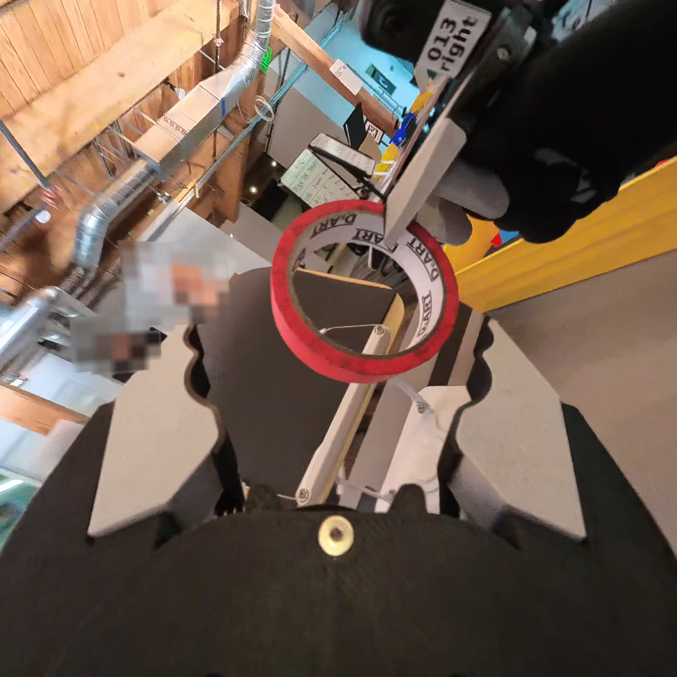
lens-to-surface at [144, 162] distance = 285.0 centimetres.
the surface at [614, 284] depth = 31.0 centimetres.
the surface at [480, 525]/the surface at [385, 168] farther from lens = The surface at [385, 168].
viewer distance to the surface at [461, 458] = 6.6 centimetres.
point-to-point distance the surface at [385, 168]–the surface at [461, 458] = 296.3 centimetres.
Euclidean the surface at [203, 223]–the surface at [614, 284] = 522.8 centimetres.
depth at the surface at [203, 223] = 455.7 centimetres.
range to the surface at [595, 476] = 6.2 centimetres.
